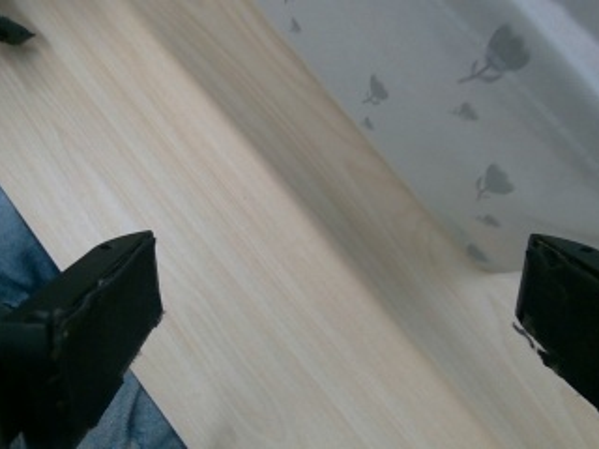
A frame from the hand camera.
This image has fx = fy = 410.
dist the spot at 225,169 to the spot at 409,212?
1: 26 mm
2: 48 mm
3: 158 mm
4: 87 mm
3

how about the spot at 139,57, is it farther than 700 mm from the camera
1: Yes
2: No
2

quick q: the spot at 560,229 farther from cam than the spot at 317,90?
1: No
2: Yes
1

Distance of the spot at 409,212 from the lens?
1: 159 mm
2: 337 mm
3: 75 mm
2

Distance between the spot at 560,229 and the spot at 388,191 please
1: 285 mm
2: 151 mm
2

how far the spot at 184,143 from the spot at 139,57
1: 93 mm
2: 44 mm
1

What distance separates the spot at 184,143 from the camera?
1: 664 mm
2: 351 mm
2

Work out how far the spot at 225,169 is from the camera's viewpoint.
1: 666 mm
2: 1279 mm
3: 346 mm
3

